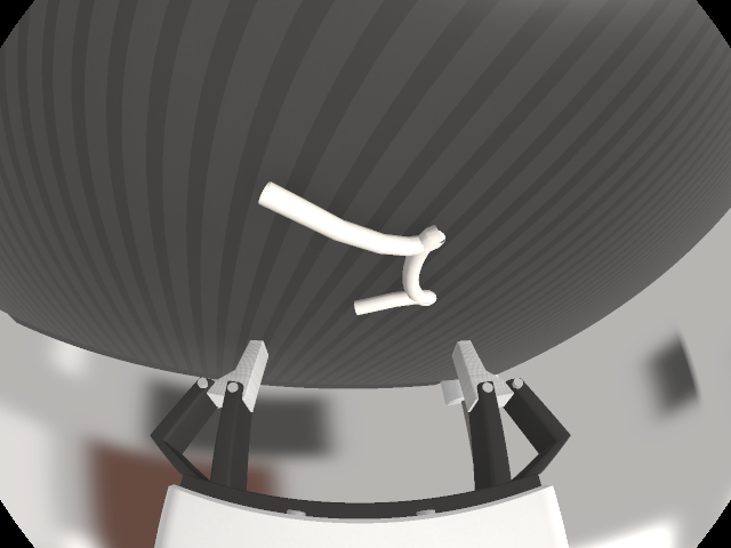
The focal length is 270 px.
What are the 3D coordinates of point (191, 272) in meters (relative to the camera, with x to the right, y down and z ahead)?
(-0.055, -0.001, 0.073)

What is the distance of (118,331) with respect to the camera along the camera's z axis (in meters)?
0.102

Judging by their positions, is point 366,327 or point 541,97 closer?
point 541,97

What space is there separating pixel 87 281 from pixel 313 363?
0.434 ft

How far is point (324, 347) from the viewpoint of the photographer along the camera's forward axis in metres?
0.136

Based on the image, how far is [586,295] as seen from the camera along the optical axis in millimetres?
137

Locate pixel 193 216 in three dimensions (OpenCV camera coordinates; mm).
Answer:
(-43, -14, 56)

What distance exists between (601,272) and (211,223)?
18.4 cm

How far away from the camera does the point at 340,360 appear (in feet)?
0.514

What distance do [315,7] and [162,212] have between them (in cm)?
5.7

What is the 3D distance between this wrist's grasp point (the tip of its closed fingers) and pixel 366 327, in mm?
13

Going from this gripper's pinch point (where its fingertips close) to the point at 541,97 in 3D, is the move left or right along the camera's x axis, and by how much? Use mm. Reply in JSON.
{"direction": "right", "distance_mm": 40}

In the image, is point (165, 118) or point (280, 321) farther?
point (280, 321)

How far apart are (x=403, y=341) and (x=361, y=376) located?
0.073 m

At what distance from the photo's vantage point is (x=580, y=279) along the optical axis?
0.375ft

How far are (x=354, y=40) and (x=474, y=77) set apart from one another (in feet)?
0.075

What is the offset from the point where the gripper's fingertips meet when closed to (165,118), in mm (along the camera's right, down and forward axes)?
(-36, -66, -85)

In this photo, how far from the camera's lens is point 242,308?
9.4cm

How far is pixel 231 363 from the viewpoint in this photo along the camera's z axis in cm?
14.8

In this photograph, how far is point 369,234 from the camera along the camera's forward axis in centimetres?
6.5

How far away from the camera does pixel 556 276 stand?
0.350ft

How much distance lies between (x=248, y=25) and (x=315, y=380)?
0.211m

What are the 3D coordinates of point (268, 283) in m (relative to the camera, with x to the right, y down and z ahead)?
(-0.031, 0.003, 0.083)
